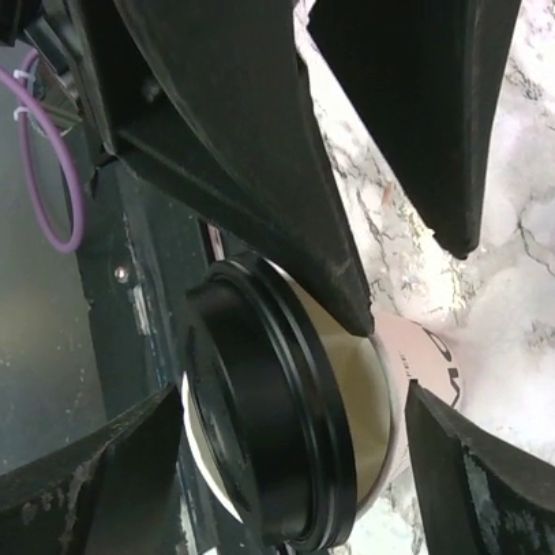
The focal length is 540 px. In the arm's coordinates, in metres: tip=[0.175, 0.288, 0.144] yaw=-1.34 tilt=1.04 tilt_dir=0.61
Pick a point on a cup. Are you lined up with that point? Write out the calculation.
Cup: at (293, 401)
Going straight down, the gripper lands at: (292, 400)
Offset right in the picture ≈ 0.013 m
Offset up in the picture ≈ 0.001 m
Picture right, in the arm's axes = (cos(yaw), sin(yaw)) = (cos(-1.34), sin(-1.34)) = (0.229, -0.973)
Picture up, in the arm's axes = (-sin(yaw), cos(yaw)) = (0.973, 0.229)
Move = offset right × picture right + offset up × picture up = 0.013 × (0.229, -0.973) + 0.001 × (0.973, 0.229) = (0.004, -0.012) m
New position = tip + move = (0.175, 0.288) + (0.004, -0.012) = (0.179, 0.276) m
Length of the move = √(0.004² + (-0.012)²) = 0.013 m
Lined up (within 0.02 m)? 0.013 < 0.02, so yes
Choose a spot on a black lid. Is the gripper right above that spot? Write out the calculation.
Black lid: at (263, 387)
Going straight down, the gripper lands at: (292, 400)
Offset right in the picture ≈ 0.007 m (as if seen from straight overhead; perspective puts the point's pixel left of the landing spot)
Offset up in the picture ≈ 0.004 m
Picture right, in the arm's axes = (cos(yaw), sin(yaw)) = (cos(-1.34), sin(-1.34)) = (0.229, -0.973)
Picture up, in the arm's axes = (-sin(yaw), cos(yaw)) = (0.973, 0.229)
Move = offset right × picture right + offset up × picture up = 0.007 × (0.229, -0.973) + 0.004 × (0.973, 0.229) = (0.005, -0.006) m
New position = tip + move = (0.175, 0.288) + (0.005, -0.006) = (0.180, 0.282) m
Length of the move = √(0.005² + (-0.006)²) = 0.008 m
Lined up (within 0.02 m)? 0.008 < 0.02, so yes
